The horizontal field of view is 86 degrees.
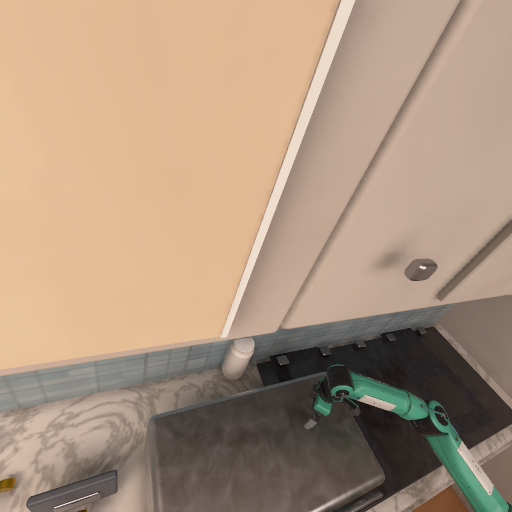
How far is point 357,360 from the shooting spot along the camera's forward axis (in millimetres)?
1523

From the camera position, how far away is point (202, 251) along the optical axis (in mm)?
225

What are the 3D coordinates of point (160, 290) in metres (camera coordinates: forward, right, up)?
(0.238, -0.083, -0.030)

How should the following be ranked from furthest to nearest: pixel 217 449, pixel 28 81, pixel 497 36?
pixel 217 449, pixel 497 36, pixel 28 81

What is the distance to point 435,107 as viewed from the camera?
24.2 cm

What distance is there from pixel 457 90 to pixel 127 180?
27.9 cm

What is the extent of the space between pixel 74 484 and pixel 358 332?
1.387 m

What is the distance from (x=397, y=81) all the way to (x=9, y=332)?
356 millimetres

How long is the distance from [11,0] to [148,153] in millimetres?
74

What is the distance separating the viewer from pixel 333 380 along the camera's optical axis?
816 millimetres

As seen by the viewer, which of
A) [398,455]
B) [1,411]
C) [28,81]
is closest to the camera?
[28,81]

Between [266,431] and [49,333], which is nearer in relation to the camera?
[49,333]

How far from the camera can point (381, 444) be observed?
1.203 metres

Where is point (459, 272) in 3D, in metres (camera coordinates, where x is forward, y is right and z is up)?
(0.513, 0.380, -0.031)

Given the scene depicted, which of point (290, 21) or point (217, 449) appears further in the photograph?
point (217, 449)

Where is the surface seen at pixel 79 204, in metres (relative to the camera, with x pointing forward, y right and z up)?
(0.166, -0.106, 0.031)

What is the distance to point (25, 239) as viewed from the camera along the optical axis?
0.169 m

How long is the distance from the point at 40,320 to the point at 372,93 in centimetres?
31.1

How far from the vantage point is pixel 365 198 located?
289mm

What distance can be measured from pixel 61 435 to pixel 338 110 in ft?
4.082

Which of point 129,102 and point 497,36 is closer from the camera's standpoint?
point 129,102

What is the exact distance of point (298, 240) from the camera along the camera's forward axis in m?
0.295

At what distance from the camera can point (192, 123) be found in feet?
0.518
